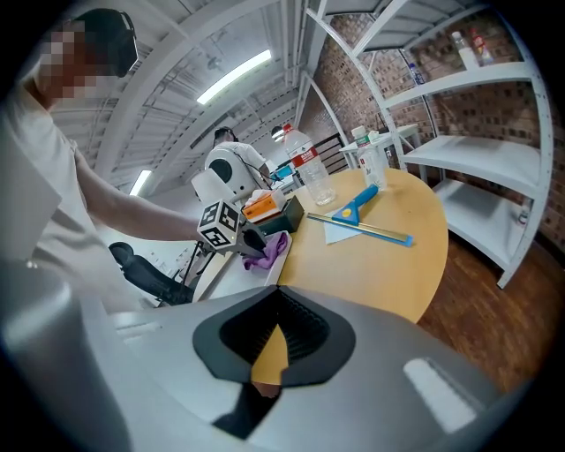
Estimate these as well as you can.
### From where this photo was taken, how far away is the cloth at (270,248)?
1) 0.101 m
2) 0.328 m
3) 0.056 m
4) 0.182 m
2

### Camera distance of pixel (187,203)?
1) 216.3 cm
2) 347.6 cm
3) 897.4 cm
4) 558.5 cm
2

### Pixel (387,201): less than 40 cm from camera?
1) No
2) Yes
2

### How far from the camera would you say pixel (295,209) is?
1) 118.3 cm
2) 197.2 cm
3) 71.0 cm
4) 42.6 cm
4

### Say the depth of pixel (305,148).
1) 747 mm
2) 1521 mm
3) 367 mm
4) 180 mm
3

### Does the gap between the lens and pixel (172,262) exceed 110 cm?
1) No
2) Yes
2

